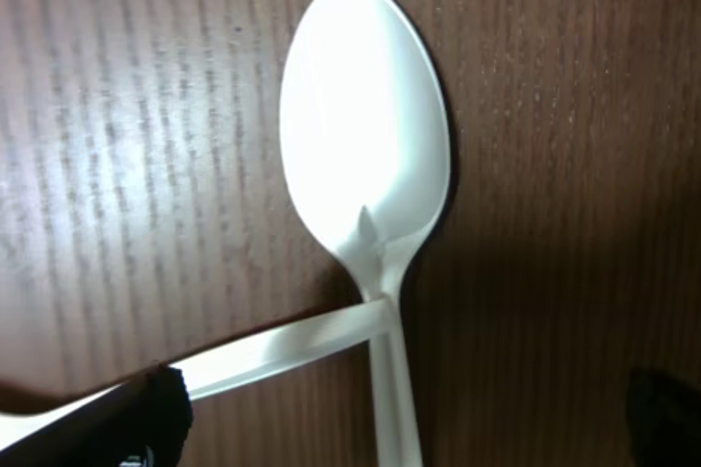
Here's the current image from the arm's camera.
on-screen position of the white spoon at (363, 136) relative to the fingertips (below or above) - above
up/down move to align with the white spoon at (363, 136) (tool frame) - 3.8 cm up
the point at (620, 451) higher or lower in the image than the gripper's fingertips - lower
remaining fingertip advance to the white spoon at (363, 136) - 3.9 cm
